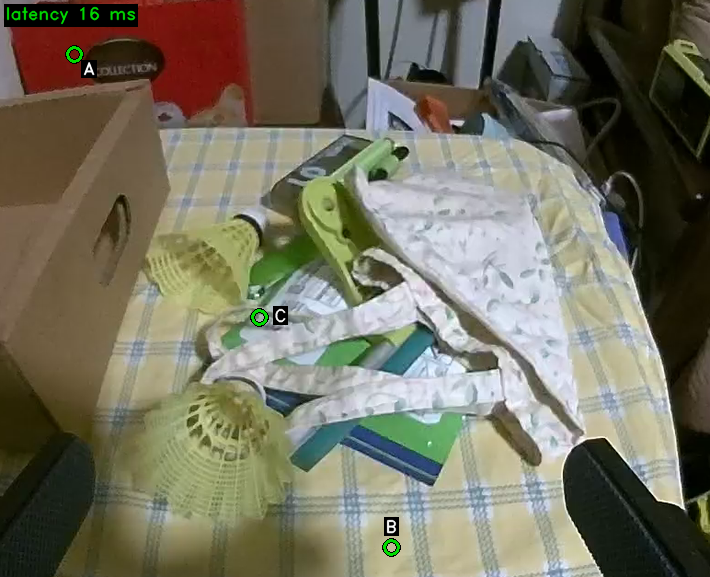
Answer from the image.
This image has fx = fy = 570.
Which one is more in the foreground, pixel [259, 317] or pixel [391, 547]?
pixel [391, 547]

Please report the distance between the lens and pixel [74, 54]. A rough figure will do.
about 65 cm

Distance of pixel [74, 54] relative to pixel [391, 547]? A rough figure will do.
about 72 cm

